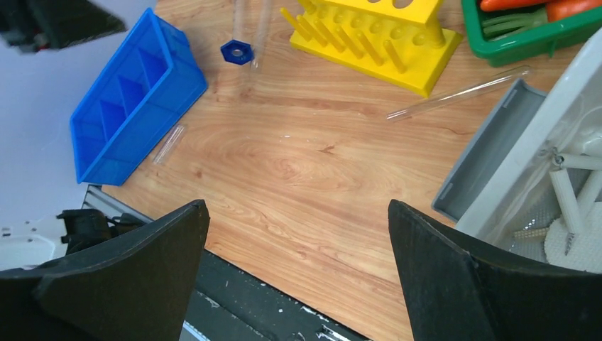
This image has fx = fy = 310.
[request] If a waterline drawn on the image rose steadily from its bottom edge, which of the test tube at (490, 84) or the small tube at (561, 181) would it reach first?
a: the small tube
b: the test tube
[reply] a: the small tube
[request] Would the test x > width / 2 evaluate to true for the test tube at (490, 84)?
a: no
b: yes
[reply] b: yes
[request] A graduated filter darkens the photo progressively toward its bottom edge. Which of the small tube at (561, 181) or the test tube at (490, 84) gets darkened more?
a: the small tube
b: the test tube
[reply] a: the small tube
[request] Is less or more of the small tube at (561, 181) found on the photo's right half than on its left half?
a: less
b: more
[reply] b: more
